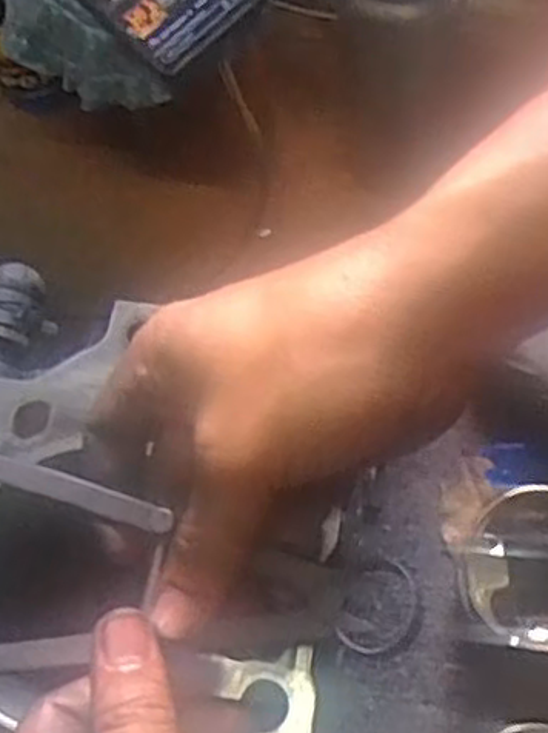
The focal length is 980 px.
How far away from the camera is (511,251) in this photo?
10.20 inches

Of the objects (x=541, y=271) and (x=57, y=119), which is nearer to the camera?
(x=541, y=271)

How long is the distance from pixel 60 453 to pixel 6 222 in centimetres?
46.2

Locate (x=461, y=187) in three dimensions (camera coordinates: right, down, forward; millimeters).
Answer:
(51, -49, 261)

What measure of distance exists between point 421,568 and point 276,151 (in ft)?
1.062

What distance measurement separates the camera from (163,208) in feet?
2.472

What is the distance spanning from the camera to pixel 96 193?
2.516ft

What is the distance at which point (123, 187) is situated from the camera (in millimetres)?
765

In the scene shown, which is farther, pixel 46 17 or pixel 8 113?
pixel 8 113

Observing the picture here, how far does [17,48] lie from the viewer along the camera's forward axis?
610 millimetres

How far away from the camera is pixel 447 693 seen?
616 mm

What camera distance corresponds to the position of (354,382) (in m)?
0.259

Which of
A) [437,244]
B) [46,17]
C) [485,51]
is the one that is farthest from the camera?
[485,51]

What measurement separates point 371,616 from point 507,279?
103 millimetres

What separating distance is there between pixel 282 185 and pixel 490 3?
0.220 m

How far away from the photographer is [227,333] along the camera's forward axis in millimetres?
274

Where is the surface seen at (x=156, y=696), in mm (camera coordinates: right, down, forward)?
(-31, 88, 270)

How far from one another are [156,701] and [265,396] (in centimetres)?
8.6

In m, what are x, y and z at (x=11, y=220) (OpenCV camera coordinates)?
(-0.203, -0.114, 0.769)

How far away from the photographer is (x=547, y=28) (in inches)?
28.80

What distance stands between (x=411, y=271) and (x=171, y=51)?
0.331 m

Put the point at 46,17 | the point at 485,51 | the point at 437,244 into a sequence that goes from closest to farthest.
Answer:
the point at 437,244 → the point at 46,17 → the point at 485,51

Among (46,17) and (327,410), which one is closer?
(327,410)
